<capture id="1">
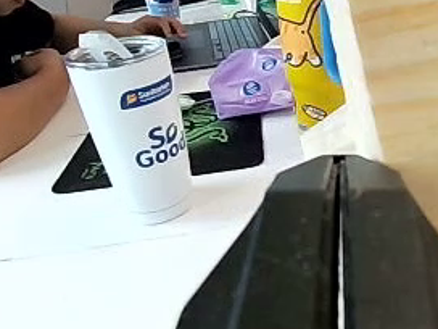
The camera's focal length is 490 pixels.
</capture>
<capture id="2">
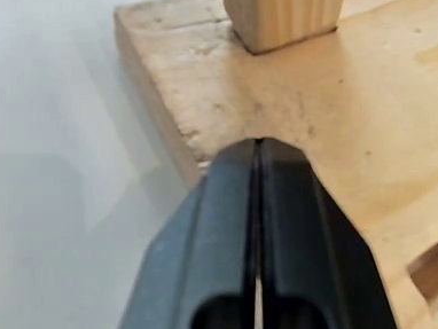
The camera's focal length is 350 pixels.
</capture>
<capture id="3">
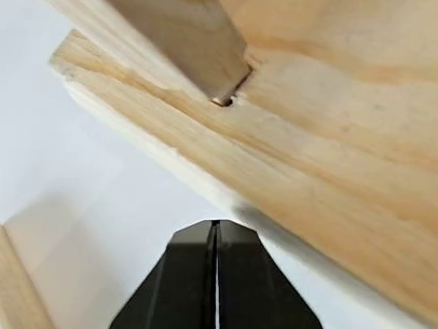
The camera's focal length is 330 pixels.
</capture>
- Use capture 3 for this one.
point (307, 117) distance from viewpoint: 0.093 m
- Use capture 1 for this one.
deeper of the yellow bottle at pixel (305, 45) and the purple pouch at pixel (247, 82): the purple pouch
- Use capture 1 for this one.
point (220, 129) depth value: 0.686 m
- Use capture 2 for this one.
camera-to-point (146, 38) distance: 0.115 m
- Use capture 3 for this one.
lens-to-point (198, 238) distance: 0.084 m
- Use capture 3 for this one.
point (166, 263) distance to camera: 0.072 m
